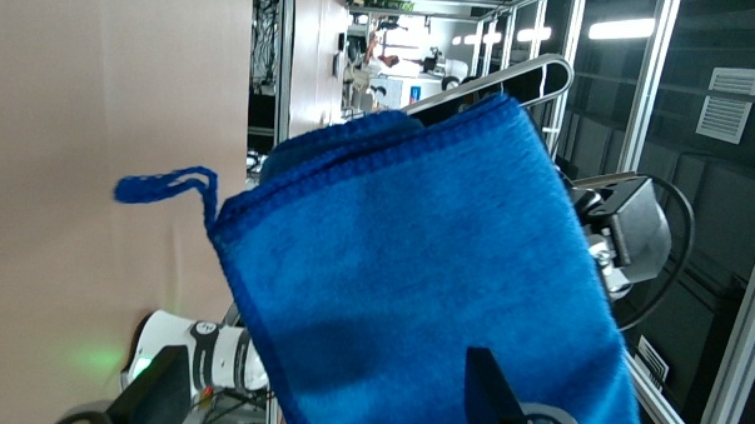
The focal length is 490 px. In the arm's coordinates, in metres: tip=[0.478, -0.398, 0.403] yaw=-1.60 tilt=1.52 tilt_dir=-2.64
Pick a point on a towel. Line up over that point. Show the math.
Towel: at (417, 289)
Spot straight below the gripper: (327, 377)
Error right in the picture ≈ 0.028 m
Error up in the picture ≈ 0.018 m
Picture right, in the arm's axes = (cos(yaw), sin(yaw)) = (cos(-1.60), sin(-1.60)) = (-0.029, -1.000)
Picture up, in the arm's axes = (-sin(yaw), cos(yaw)) = (1.000, -0.029)
Move = error right × picture right + error up × picture up = 0.028 × (-0.029, -1.000) + 0.018 × (1.000, -0.029) = (0.017, -0.029) m
New position = tip + move = (0.478, -0.398) + (0.017, -0.029) = (0.495, -0.427) m
Distance to move = √(0.017² + (-0.029)²) = 0.034 m
Lined up before the move (within 0.02 m)? 0.034 ≥ 0.02, so no
